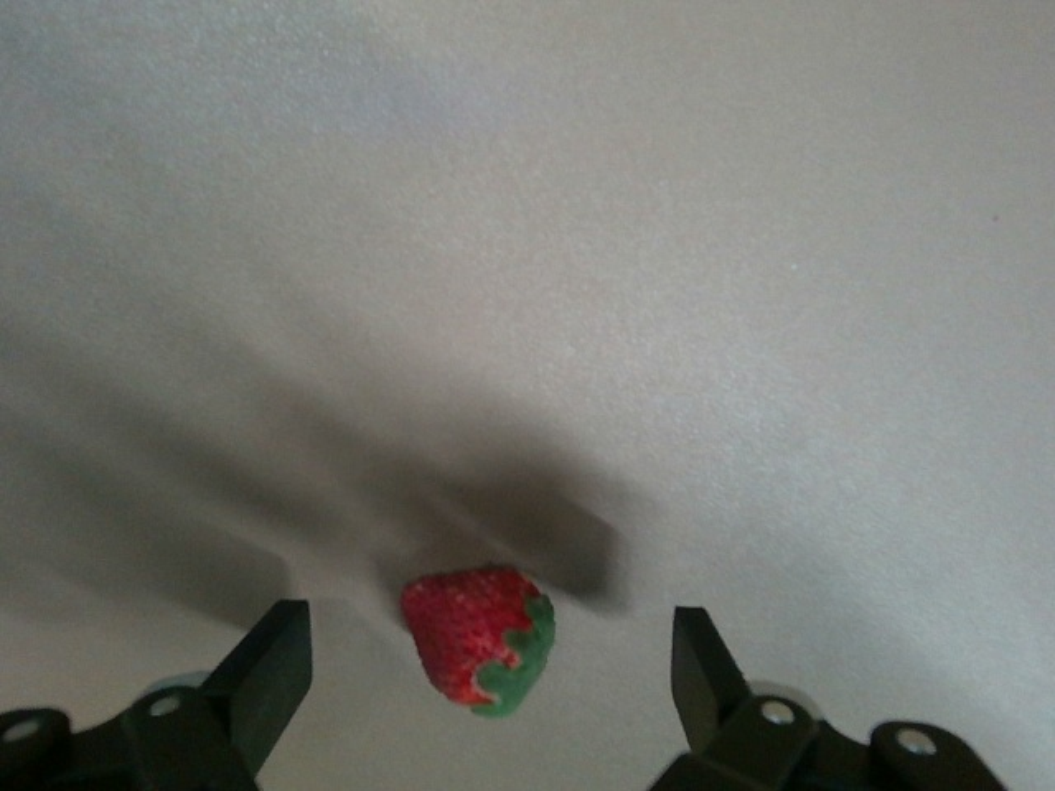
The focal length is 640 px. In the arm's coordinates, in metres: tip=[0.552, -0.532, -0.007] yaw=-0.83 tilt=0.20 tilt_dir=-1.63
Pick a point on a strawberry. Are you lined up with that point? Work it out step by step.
Strawberry: pixel (482, 622)
Spot straight below the gripper: (492, 644)
Error right in the picture ≈ -0.003 m
Error up in the picture ≈ 0.025 m
Picture right, in the arm's axes = (cos(yaw), sin(yaw)) = (cos(-0.83), sin(-0.83)) = (0.675, -0.738)
Picture up, in the arm's axes = (-sin(yaw), cos(yaw)) = (0.738, 0.675)
Move = error right * picture right + error up * picture up = -0.003 * (0.675, -0.738) + 0.025 * (0.738, 0.675) = (0.016, 0.019) m
Target = tip + move = (0.552, -0.532) + (0.016, 0.019) = (0.568, -0.513) m
Length of the move = sqrt(0.016^2 + 0.019^2) = 0.025 m
Lined up (within 0.02 m)? 0.025 >= 0.02, so no
